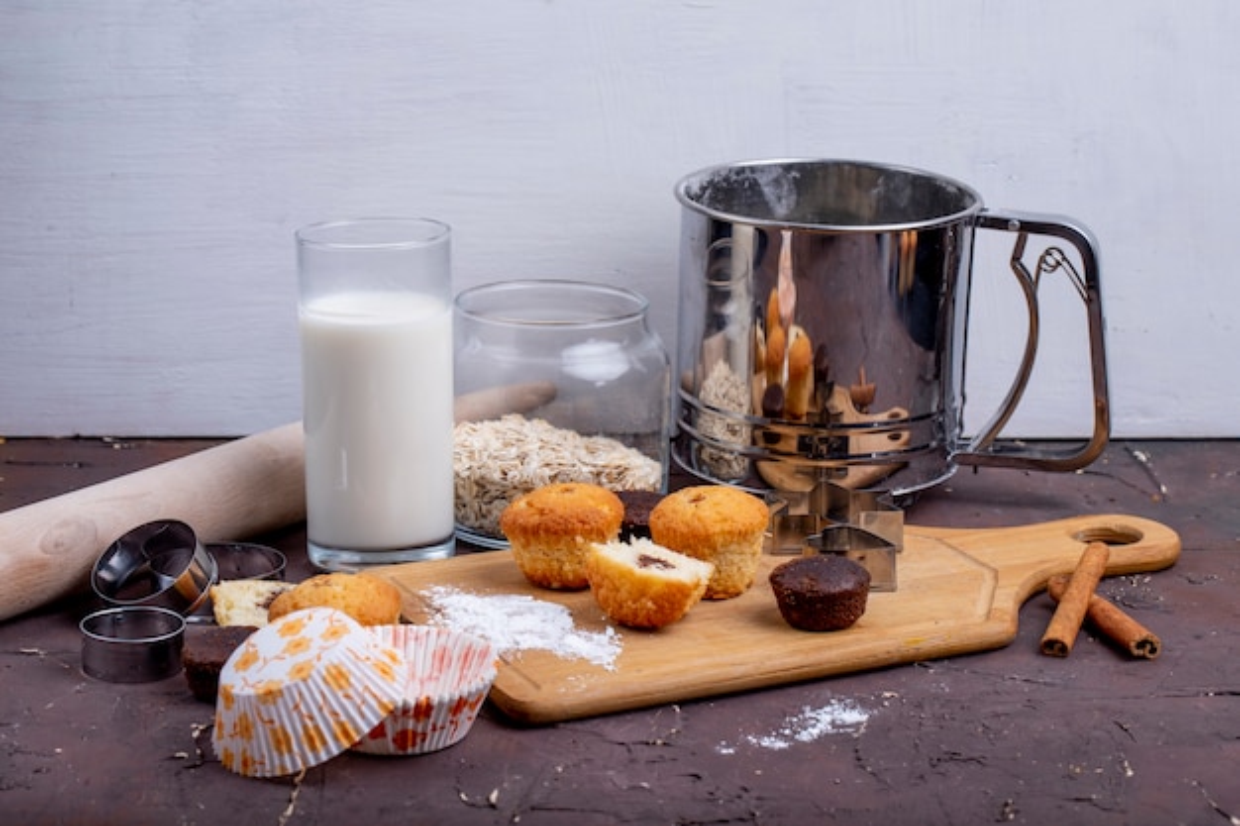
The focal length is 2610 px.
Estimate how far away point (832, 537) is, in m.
1.057
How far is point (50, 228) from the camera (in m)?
1.191
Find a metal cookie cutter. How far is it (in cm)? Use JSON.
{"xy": [838, 527], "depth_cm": 105.8}
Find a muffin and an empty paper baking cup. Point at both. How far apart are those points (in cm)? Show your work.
Muffin: at (343, 597), depth ~ 95.7 cm
Empty paper baking cup: at (304, 692), depth ~ 87.6 cm
Offset across the image ~ 2.7 cm
Depth offset = 95.7 - 87.6 = 8.1 cm
Straight-line distance = sqrt(offset across the image**2 + depth offset**2) = sqrt(2.7**2 + 8.1**2) = 8.5 cm
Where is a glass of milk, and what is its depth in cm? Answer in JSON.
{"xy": [377, 389], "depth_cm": 103.0}
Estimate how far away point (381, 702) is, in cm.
88.0
